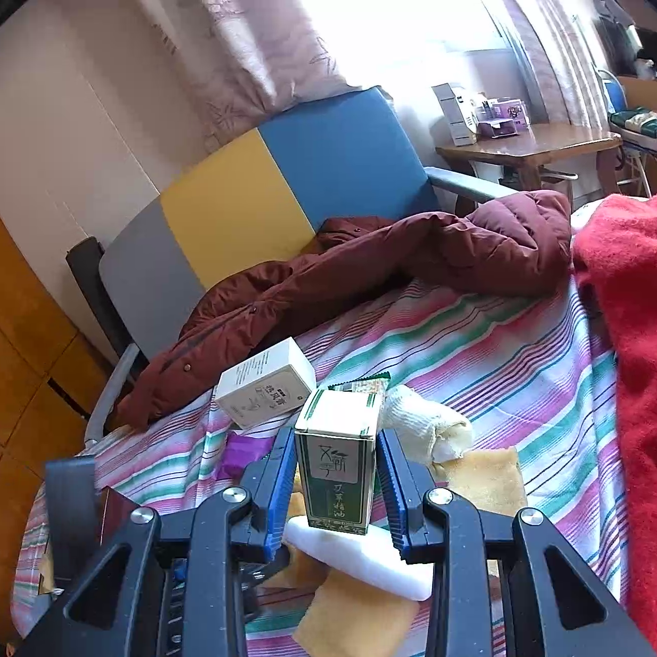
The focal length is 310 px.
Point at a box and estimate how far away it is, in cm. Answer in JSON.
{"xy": [270, 384], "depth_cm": 29.4}
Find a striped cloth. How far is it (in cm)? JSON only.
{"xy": [528, 370], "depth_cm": 22.9}
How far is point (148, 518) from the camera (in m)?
0.061
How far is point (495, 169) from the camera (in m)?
0.899
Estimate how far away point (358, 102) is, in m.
0.666
